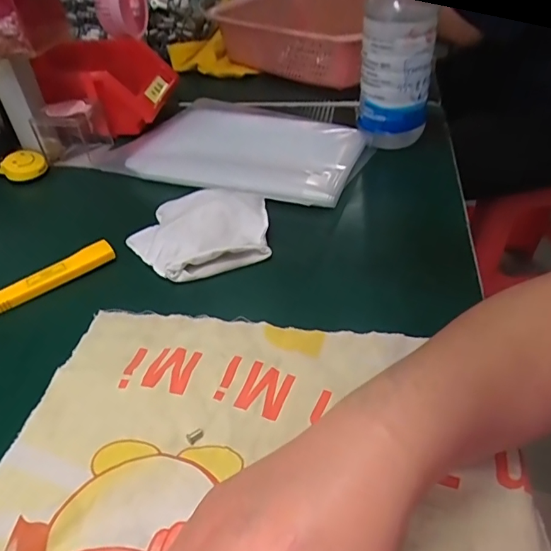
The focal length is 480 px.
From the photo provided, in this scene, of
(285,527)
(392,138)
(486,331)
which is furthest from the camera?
(392,138)

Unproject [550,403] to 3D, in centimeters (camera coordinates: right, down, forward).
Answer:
(13.9, 6.4, 24.1)

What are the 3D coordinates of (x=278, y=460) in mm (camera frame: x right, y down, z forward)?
(1, 77, 199)

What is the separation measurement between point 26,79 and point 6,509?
416mm

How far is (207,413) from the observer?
0.938 ft

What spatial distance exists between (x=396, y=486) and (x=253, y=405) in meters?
0.124

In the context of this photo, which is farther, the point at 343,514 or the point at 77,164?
the point at 77,164

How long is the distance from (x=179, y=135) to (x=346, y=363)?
0.331 meters

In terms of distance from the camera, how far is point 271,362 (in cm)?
30.8

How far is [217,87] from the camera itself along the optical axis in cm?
69.8

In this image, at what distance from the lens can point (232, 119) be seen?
1.695ft

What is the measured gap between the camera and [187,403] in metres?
0.293

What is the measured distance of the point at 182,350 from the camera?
32.1 cm

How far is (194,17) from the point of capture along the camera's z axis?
76.8cm

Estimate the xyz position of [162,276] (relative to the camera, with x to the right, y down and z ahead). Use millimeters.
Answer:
(-89, 1, 376)

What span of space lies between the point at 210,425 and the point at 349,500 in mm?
125

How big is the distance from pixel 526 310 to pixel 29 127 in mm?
505

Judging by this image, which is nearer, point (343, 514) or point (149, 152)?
point (343, 514)

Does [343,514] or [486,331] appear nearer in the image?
[343,514]

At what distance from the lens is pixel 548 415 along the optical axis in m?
0.240

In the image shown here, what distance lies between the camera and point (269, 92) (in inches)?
27.16

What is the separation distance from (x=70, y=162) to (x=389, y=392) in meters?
0.454

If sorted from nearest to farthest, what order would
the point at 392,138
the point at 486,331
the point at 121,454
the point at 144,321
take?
the point at 486,331, the point at 121,454, the point at 144,321, the point at 392,138
